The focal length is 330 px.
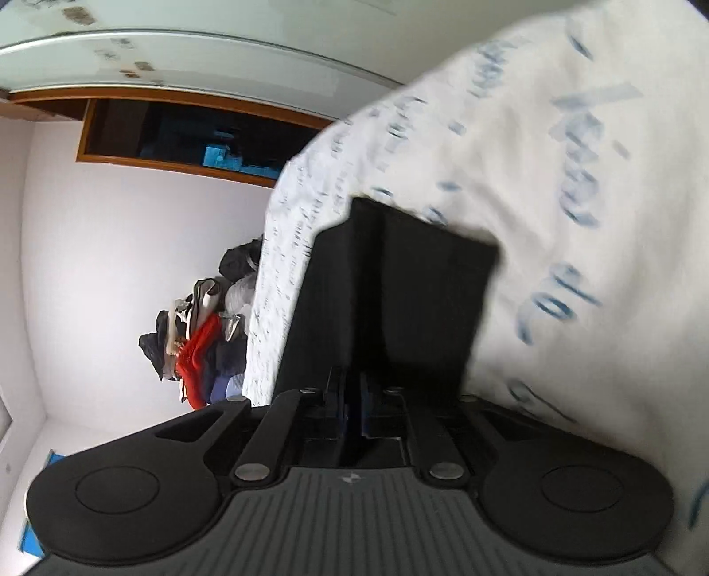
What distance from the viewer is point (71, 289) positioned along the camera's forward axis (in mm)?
2168

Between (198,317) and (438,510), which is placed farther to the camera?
(198,317)

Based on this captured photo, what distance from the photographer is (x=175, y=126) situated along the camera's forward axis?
2646 mm

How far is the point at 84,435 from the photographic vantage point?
2.541 m

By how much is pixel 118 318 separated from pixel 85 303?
1.218 ft

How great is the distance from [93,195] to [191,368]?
1.711 metres

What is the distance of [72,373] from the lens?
2.366 meters

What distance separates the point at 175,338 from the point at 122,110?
221.9 centimetres

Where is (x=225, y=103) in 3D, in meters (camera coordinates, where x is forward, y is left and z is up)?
(1.180, 0.546, 0.856)

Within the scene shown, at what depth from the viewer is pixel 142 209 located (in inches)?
86.40

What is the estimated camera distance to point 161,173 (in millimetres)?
2163

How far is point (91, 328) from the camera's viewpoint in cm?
232.2

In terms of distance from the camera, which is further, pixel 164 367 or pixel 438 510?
pixel 164 367

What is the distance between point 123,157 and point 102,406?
2.376m

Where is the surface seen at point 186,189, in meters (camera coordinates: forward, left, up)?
(2.251, 1.286, 0.869)

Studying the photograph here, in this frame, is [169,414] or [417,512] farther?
[169,414]

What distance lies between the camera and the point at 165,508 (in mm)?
43
